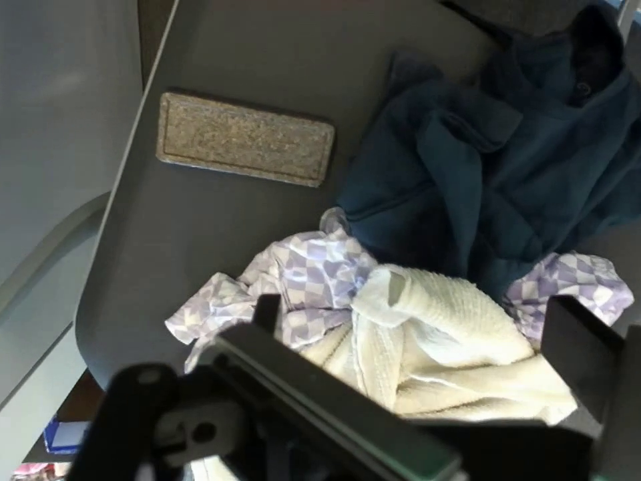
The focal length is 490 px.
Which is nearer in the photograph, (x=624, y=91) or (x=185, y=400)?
(x=185, y=400)

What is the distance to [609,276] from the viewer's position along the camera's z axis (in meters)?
0.38

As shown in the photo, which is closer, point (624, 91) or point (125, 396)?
point (125, 396)

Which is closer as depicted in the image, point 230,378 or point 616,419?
point 616,419

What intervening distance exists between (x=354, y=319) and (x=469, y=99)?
0.617 feet

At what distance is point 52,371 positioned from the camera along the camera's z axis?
70.2cm

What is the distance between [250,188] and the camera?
40.3 cm

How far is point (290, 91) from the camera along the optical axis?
0.38 m

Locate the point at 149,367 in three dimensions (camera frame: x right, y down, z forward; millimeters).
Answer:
(-36, 27, 105)

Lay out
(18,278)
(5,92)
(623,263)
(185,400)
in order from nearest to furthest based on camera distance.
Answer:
(185,400)
(18,278)
(623,263)
(5,92)

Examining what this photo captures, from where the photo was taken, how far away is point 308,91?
1.247ft

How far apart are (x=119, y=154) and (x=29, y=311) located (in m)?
0.41

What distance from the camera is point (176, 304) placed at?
43.5cm

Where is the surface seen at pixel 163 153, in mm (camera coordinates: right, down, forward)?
(-112, -62, 350)

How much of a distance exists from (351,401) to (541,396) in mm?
358

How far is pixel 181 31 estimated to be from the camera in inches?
14.25

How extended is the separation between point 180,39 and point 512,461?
14.28 inches

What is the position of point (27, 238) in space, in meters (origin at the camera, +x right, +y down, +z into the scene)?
(-0.381, -0.002, 0.638)

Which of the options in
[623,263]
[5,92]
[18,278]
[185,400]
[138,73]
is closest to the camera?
[185,400]

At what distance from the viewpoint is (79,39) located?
756 millimetres

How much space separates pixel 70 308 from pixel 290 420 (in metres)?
0.76

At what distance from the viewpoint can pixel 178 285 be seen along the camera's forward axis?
0.43 m

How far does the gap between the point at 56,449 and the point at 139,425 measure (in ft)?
3.90
